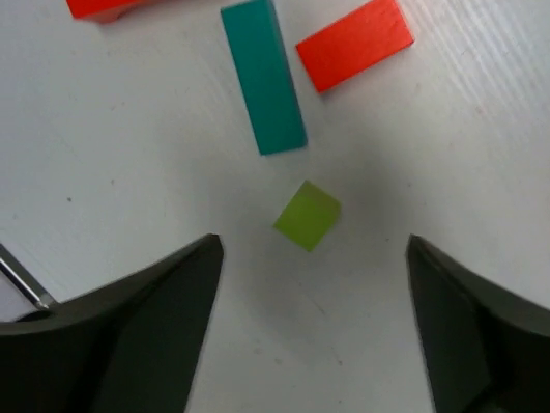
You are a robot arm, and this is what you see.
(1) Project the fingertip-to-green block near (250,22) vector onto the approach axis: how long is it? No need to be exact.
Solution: 0.11 m.
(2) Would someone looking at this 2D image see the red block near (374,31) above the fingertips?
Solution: Yes.
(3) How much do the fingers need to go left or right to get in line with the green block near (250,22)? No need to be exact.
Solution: Left 0.03 m.
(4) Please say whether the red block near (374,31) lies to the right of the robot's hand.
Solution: Yes.
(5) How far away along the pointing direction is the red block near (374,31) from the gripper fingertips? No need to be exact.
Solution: 0.09 m.
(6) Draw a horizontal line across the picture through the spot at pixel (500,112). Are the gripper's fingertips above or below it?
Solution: Below.
